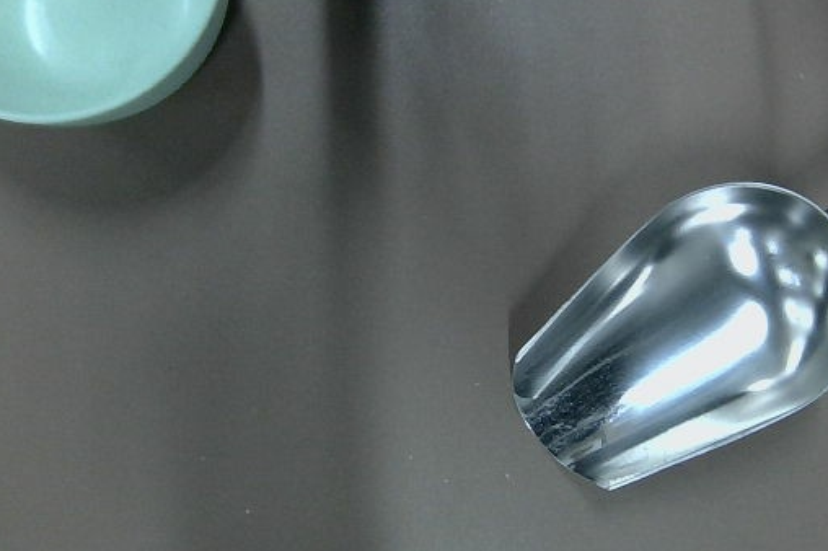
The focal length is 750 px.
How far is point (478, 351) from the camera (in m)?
0.337
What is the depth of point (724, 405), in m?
0.315
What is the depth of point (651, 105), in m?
0.342
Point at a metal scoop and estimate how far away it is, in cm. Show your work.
Pixel: (690, 338)
Endpoints: (729, 183), (820, 394)
Size in pixels = √((820 - 729)² + (394 - 183)²) = 230 px
True size ≈ 9.2 cm
Distance = focal length × true size / size in pixels = 750 × 9.2 / 230 = 30.0 cm
